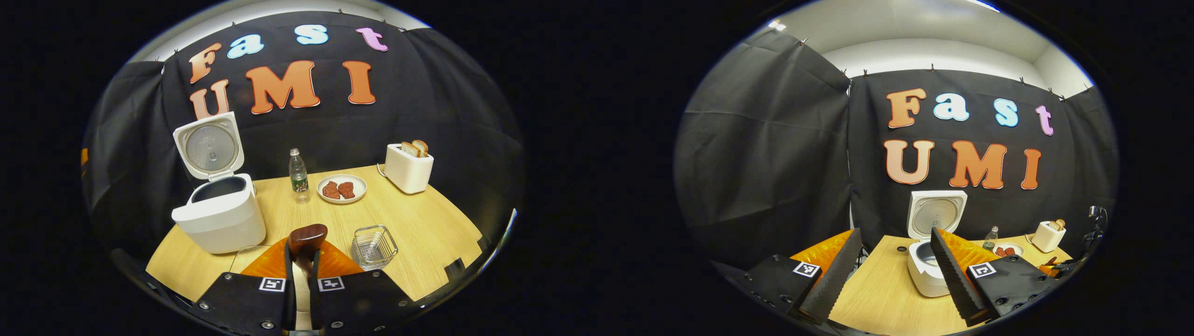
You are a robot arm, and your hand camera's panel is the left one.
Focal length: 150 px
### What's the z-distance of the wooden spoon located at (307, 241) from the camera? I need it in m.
about 0.098 m

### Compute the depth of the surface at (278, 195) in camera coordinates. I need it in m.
about 0.647 m

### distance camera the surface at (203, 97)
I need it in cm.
about 67.0 cm

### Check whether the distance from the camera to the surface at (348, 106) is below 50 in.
yes

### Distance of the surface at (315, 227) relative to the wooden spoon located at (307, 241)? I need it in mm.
about 16 mm

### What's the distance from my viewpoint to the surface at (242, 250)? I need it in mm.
about 352 mm

